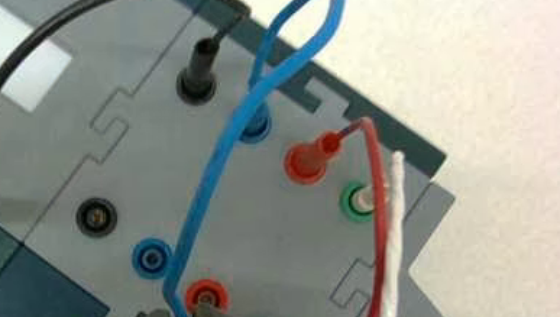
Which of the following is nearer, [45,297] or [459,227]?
[45,297]

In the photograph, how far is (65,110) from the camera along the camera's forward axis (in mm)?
203

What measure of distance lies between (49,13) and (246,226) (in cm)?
10.1

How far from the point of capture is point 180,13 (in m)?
0.22

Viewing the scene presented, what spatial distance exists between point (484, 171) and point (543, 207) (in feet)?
0.11

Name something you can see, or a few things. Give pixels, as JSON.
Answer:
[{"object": "blue socket", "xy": [255, 129]}, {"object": "blue wire", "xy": [217, 170]}]

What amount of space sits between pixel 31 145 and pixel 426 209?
13.6cm

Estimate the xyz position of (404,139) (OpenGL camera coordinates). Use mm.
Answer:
(41, 6, -224)

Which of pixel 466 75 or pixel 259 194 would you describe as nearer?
pixel 259 194

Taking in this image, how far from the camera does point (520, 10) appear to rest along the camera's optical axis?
34.2 centimetres

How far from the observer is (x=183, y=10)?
0.22 metres

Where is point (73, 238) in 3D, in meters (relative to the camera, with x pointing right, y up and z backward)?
(-0.069, -0.026, -0.196)

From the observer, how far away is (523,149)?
32.9 cm

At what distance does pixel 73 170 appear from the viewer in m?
0.20

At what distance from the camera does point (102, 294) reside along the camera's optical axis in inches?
7.63

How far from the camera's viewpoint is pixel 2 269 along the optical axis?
0.619ft

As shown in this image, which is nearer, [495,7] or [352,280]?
[352,280]

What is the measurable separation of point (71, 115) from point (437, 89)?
0.19m
